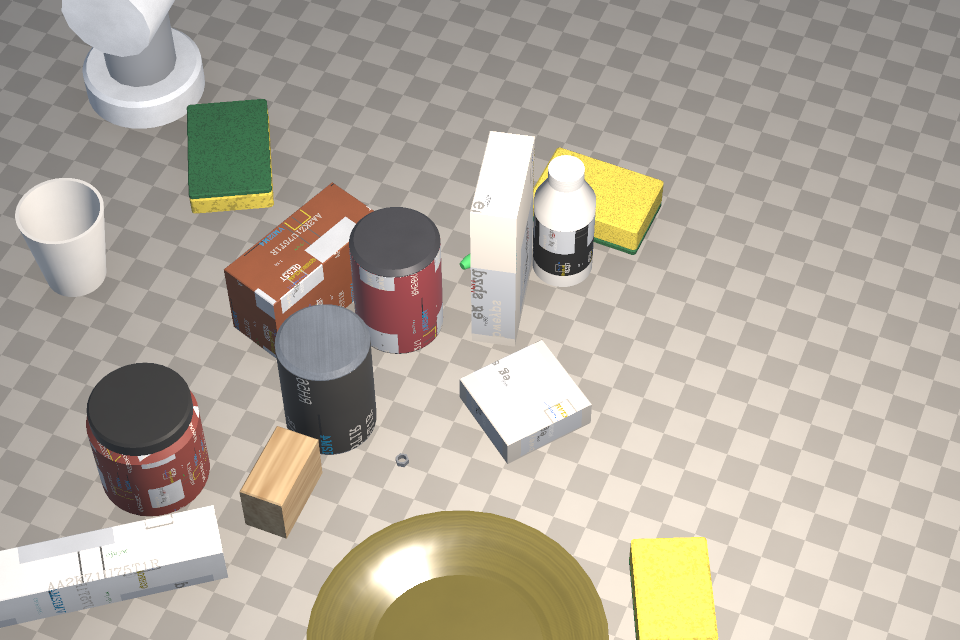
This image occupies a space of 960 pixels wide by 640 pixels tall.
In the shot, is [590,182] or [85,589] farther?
[590,182]

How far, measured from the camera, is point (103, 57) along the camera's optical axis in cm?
178.8

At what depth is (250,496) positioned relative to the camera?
1.477m

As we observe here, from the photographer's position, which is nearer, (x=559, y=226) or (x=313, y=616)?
(x=313, y=616)

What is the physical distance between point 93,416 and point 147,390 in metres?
0.045

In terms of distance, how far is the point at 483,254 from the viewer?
1533 mm

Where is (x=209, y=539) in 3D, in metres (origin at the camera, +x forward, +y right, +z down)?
(1.463, -0.205, 0.167)

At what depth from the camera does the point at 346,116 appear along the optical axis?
178.8cm

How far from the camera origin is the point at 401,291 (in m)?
1.548

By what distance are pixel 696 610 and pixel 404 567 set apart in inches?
8.88

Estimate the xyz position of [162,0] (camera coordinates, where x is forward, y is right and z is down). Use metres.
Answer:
(1.691, -0.278, -0.280)

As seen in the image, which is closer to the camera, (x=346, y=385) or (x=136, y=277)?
(x=346, y=385)

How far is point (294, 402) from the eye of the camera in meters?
1.509

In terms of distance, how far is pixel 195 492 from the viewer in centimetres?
152.0

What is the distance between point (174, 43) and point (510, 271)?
45.7 cm

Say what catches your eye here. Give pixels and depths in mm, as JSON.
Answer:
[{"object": "cup", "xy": [61, 221], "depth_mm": 1659}, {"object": "box", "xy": [295, 266], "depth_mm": 1576}]

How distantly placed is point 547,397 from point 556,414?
0.018 metres

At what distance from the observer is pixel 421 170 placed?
1746 mm
